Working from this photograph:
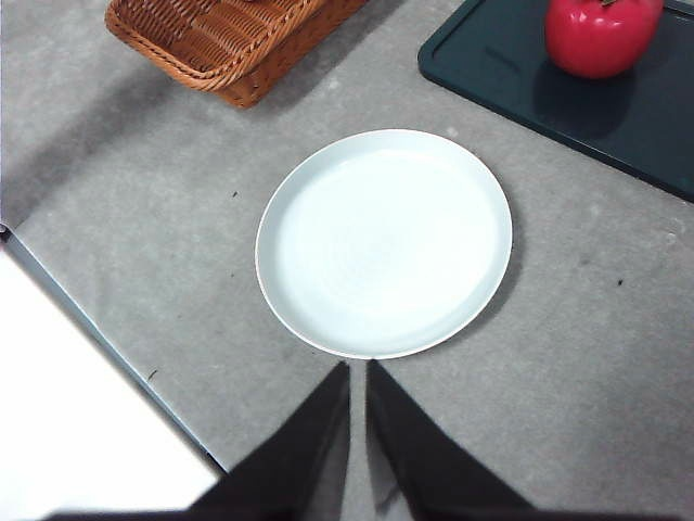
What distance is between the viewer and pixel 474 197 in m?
0.363

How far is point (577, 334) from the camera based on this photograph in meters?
0.311

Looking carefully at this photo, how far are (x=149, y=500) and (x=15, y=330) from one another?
19.5cm

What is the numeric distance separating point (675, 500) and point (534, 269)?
15.2 centimetres

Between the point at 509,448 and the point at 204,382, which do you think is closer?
the point at 509,448

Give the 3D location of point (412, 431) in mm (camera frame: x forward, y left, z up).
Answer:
(86, -10, -30)

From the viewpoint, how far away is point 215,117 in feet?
1.525

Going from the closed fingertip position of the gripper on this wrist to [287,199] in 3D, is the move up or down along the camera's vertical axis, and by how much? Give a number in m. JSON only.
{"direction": "up", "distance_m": 0.078}

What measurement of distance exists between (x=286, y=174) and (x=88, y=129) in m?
0.232

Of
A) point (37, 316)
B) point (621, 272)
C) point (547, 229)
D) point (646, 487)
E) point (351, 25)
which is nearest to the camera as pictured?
point (646, 487)

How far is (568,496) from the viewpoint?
275mm

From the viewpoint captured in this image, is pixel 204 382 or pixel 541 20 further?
pixel 541 20

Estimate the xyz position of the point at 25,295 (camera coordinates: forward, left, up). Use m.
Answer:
(0.421, 0.283, -0.032)

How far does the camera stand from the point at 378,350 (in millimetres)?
324

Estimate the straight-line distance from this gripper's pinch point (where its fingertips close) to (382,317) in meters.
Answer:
0.218

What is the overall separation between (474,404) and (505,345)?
1.70 inches

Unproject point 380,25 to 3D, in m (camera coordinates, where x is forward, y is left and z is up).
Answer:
(0.471, -0.023, 0.224)

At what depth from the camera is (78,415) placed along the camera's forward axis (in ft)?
1.186

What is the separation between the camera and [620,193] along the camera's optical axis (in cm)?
34.6

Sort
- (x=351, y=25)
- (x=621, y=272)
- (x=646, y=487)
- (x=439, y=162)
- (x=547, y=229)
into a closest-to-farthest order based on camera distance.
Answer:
(x=646, y=487), (x=621, y=272), (x=547, y=229), (x=439, y=162), (x=351, y=25)

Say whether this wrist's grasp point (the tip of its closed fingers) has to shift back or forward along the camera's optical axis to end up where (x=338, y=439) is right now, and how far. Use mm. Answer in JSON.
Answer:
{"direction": "back", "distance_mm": 28}

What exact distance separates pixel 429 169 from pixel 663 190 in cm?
16.2

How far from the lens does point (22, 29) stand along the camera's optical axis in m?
0.607

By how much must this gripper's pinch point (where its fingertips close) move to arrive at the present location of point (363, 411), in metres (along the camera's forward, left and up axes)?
(0.195, -0.004, -0.070)

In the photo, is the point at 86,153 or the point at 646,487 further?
the point at 86,153

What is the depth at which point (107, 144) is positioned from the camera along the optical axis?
0.479 m

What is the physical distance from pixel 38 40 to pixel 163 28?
204 millimetres
